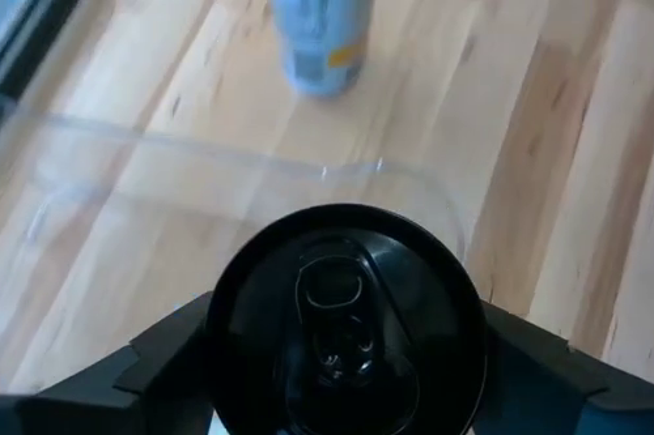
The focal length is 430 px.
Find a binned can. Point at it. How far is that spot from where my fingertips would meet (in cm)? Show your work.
Where the fingertips would meet: pixel (341, 312), depth ≈ 11.0 cm
Binned can: pixel (321, 25), depth ≈ 21.6 cm
Forward = object depth − fingertip depth = 21.6 − 11.0 = 10.6 cm
Right of the fingertips ≈ -0.1 cm
Down from the fingertips ≈ -12.9 cm
Total distance = √(forward² + right² + down²) = √(10.6² + (-0.1)² + (-12.9)²) = 16.7 cm
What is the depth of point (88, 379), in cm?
6.2
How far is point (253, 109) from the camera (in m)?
0.283
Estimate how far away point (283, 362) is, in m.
0.081
